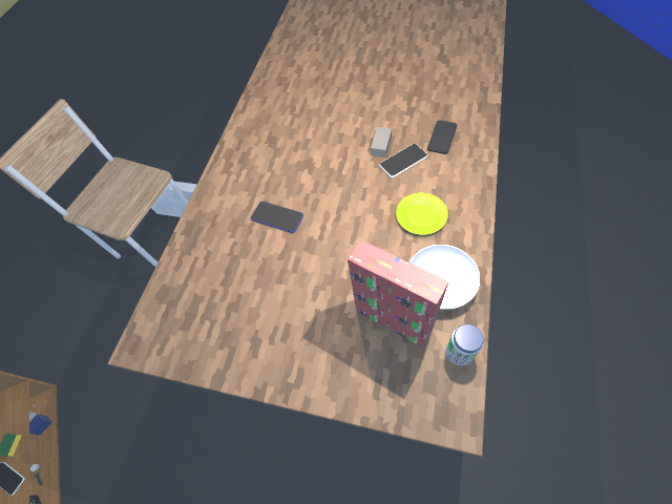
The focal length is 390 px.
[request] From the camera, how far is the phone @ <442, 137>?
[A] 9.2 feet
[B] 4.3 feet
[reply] [B] 4.3 feet
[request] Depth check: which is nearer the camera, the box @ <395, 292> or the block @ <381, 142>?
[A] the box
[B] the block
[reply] [A] the box
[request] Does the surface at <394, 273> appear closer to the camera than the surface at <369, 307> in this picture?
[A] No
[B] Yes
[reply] [B] Yes
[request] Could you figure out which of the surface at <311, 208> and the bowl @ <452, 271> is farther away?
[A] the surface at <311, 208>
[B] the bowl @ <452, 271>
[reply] [A] the surface at <311, 208>
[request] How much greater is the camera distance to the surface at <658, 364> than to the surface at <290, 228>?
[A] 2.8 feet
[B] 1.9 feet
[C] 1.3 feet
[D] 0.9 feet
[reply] [B] 1.9 feet
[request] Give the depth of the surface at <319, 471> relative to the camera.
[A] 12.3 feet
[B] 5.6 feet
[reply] [B] 5.6 feet
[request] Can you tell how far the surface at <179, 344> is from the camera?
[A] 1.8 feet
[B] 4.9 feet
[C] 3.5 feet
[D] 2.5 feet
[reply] [C] 3.5 feet
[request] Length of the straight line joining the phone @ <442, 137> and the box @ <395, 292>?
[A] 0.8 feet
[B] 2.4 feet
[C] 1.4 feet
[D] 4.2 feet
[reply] [B] 2.4 feet
